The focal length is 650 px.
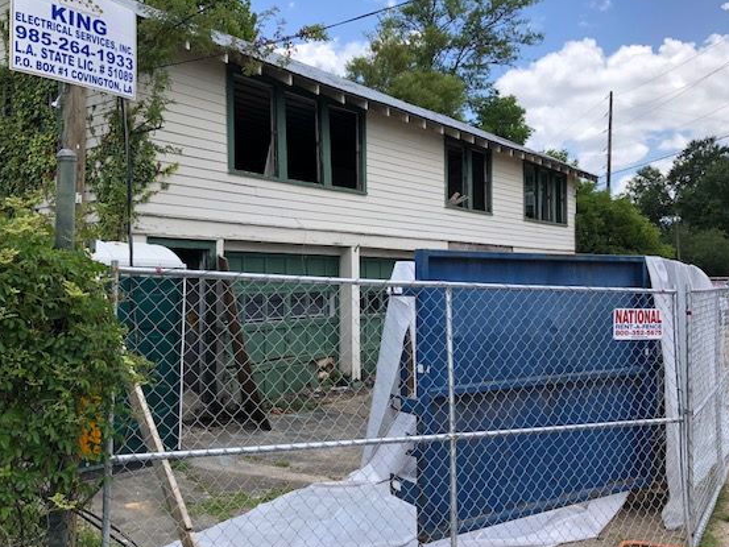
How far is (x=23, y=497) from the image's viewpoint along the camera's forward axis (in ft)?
7.56

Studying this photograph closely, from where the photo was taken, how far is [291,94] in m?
10.6

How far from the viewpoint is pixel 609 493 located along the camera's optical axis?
507 cm

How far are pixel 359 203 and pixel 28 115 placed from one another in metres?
5.52

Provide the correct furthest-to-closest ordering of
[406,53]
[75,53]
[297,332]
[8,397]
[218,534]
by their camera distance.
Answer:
1. [406,53]
2. [297,332]
3. [218,534]
4. [75,53]
5. [8,397]

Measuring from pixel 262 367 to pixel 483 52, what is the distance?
32.8 m

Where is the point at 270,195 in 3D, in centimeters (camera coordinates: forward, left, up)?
(1020, 147, 122)

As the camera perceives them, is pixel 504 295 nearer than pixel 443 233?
Yes

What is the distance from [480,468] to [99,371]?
287 cm

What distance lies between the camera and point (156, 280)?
638cm

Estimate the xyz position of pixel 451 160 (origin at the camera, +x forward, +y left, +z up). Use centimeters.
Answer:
(1487, -198, 258)

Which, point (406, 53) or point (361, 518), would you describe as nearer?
point (361, 518)

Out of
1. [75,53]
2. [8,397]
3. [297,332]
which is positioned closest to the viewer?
[8,397]

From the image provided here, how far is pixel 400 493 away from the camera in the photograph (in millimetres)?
4521

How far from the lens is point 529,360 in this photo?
4.76 metres

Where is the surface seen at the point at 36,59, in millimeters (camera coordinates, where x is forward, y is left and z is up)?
(3060, 1554, 1011)

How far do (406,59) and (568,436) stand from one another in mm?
31507

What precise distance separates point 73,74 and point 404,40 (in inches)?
1437

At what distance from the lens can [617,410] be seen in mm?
5258

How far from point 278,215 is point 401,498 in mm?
6505

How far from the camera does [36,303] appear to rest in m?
2.31

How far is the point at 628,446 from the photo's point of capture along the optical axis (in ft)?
17.2

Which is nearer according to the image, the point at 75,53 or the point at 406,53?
the point at 75,53
